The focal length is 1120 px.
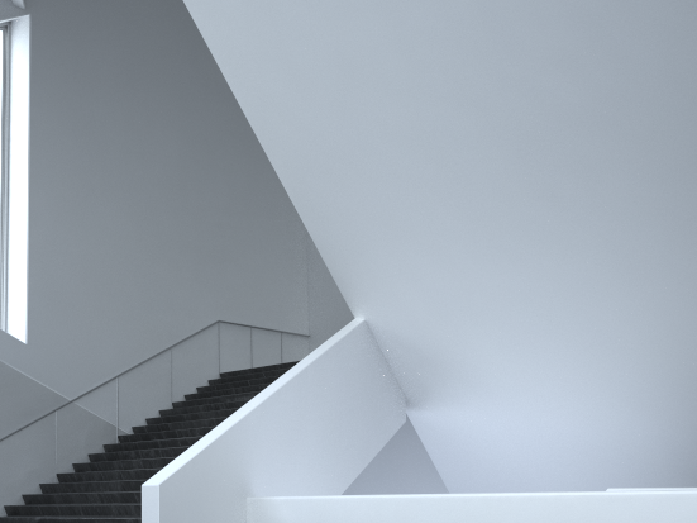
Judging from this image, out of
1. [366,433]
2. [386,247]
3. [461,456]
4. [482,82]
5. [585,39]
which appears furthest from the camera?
[461,456]

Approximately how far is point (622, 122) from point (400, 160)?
339cm

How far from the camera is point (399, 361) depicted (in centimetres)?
1757

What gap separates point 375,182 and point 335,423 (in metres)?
3.76

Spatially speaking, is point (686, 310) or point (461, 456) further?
point (461, 456)

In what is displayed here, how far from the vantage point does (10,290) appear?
19.4 metres

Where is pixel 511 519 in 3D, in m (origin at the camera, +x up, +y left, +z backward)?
(-2.38, -1.51, -10.21)

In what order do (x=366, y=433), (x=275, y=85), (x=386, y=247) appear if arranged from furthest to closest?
(x=366, y=433), (x=386, y=247), (x=275, y=85)

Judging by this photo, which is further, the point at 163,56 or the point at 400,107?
the point at 163,56

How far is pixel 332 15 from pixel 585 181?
3.18 meters

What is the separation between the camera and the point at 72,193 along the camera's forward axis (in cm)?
2041

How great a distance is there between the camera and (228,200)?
24328 millimetres

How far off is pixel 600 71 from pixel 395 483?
14.9 metres

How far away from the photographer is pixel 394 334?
16949mm

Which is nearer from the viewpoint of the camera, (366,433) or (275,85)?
(275,85)

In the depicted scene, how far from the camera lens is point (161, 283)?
2211 centimetres

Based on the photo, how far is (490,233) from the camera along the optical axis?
13266mm

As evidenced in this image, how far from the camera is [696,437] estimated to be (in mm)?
13817

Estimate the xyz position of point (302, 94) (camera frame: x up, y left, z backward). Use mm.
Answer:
(1981, 542, -13517)

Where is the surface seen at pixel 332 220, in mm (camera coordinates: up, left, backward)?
(549, 225, -15442)

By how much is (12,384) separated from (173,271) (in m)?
4.80

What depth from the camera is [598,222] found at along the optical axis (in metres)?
11.8

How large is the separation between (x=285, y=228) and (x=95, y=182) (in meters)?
6.08
